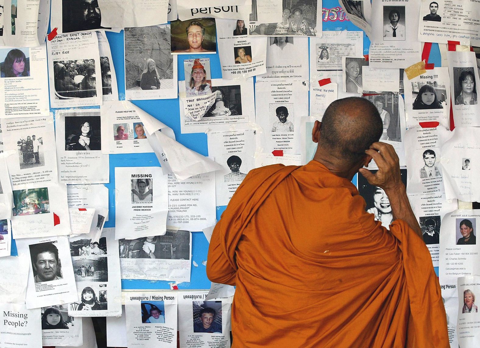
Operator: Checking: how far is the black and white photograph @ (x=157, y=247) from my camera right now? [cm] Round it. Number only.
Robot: 276
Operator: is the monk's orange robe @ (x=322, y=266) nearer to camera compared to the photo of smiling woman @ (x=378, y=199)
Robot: yes
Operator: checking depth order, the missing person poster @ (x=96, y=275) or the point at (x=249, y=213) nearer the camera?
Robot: point at (x=249, y=213)
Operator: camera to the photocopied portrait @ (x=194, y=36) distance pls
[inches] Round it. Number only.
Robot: 105
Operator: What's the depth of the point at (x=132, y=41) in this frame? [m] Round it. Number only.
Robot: 2.67
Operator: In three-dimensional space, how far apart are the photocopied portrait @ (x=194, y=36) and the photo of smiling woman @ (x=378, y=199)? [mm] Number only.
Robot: 944
